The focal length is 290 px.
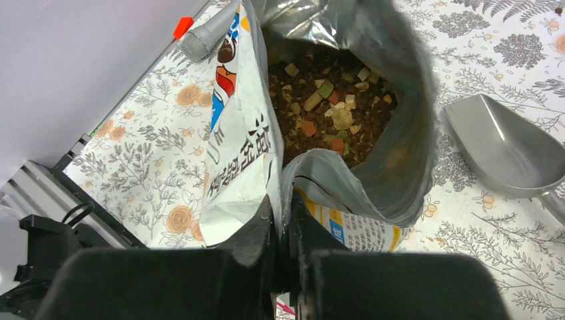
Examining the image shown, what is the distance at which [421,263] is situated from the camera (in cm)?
3.3

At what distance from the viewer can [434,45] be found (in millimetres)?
427

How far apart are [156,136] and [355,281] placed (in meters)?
0.50

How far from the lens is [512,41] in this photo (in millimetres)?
399

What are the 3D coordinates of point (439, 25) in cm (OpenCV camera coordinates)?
(23.7, -21.2, 43.9)

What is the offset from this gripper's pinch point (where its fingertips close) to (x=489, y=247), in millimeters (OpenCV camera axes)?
(217, 70, 152)

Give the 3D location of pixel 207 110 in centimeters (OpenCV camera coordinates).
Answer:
(-12.8, -8.7, 47.5)

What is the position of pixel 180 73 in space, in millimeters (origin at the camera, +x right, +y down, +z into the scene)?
(-193, -165, 530)

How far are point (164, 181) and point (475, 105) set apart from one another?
0.44 metres

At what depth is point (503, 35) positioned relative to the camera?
406mm

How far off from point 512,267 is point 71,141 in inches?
28.58

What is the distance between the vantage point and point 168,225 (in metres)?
0.40

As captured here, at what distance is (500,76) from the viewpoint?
0.38 metres

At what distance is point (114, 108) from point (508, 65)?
66.3 centimetres

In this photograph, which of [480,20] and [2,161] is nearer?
[480,20]

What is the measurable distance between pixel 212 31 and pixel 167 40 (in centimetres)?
17.1

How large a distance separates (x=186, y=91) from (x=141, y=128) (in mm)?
101

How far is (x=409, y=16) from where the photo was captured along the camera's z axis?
46.2 centimetres

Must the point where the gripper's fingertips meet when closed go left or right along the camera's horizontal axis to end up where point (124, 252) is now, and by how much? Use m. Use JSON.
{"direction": "left", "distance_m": 0.019}

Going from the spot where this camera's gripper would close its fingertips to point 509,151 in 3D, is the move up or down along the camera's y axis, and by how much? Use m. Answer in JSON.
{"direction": "up", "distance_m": 0.033}

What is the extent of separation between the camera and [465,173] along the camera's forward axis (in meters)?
0.34

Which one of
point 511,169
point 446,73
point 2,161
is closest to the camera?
point 511,169

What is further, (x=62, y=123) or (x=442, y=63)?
(x=62, y=123)

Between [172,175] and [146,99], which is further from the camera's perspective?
[146,99]

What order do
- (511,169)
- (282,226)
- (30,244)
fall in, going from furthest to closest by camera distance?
(511,169) → (30,244) → (282,226)

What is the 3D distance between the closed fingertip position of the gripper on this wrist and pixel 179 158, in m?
0.34

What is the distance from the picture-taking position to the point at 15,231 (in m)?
0.26
